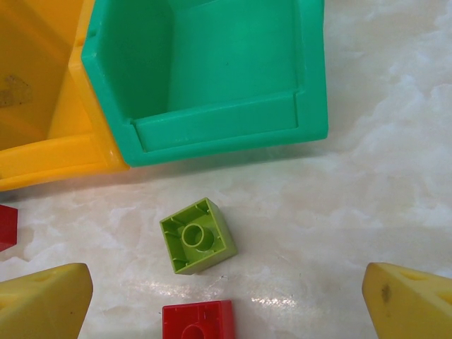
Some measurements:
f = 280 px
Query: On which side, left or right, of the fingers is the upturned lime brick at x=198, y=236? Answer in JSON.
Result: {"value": "left"}
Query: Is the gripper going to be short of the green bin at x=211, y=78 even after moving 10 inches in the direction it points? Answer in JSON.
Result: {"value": false}
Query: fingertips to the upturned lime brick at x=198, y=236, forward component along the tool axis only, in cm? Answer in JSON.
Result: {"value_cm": 6.1}
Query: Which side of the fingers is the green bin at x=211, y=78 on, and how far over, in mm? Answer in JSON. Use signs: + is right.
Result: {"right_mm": -11}
